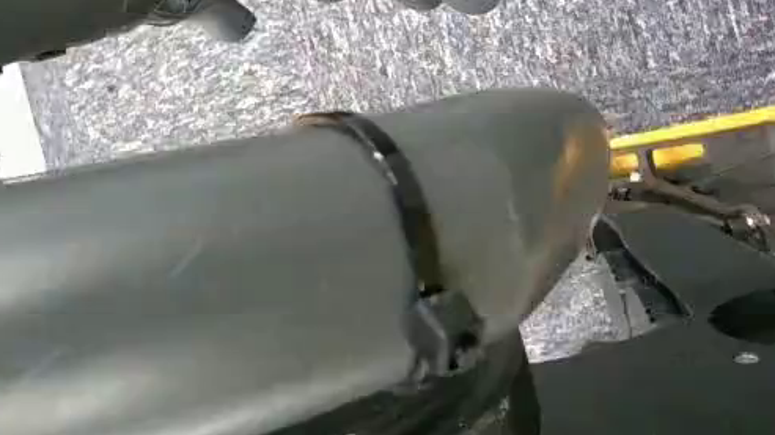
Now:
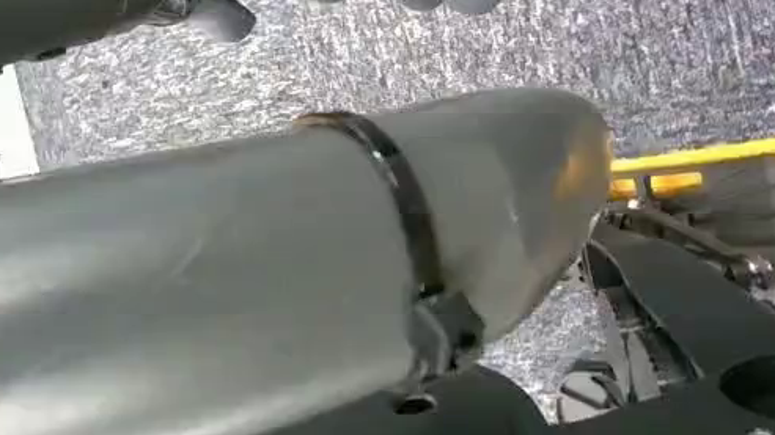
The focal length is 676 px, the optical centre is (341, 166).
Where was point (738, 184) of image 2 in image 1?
[740, 154]
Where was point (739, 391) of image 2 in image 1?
[732, 326]
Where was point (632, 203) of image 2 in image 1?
[635, 176]
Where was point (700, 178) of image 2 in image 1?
[702, 149]
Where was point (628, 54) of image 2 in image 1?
[624, 29]
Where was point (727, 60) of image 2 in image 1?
[724, 30]
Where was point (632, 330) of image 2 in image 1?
[631, 288]
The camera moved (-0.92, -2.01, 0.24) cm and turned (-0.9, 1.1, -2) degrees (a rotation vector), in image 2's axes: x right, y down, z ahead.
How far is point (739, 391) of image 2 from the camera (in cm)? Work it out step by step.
Same point in image 1: (732, 326)
Lens distortion: small
Without the rotation = (732, 326) rotated by (0.9, -1.1, 2) degrees = (708, 326)
Disparity in y = 326 - 391 = -65 px
Pixels from centre = 326 - 166 = 160 px
Depth = (focal length * move down - pixels from centre * move ahead) / disparity = (676 * (-2.01) - 160 * 0.24) / (-65) = (-1358.76 - 38.4) / (-65) = -1397.16 / (-65) = 21.5 cm
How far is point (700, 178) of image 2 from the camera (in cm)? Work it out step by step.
Same point in image 1: (702, 149)
Lens distortion: small
Without the rotation = (702, 149) rotated by (0.9, -1.1, 2) degrees = (686, 151)
Disparity in y = 151 - 178 = -27 px
Pixels from centre = 151 - 166 = -15 px
Depth = (focal length * move down - pixels from centre * move ahead) / disparity = (676 * (-2.01) - (-15) * 0.24) / (-27) = (-1358.76 - (-3.6)) / (-27) = -1355.16 / (-27) = 50.2 cm
